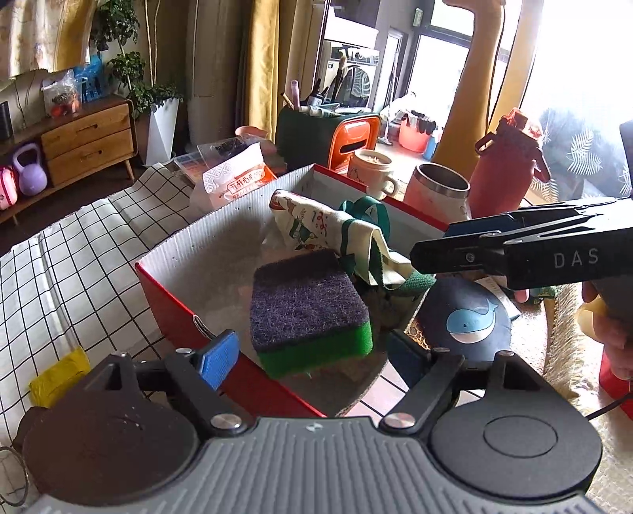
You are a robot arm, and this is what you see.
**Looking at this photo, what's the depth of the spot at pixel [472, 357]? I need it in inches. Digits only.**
12

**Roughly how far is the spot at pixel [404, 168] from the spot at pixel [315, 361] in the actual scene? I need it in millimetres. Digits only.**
2116

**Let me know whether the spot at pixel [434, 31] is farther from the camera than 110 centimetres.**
Yes.

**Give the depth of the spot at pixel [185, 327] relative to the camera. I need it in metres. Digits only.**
0.21

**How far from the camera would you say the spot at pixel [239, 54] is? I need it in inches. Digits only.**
50

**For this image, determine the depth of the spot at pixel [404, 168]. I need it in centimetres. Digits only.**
202

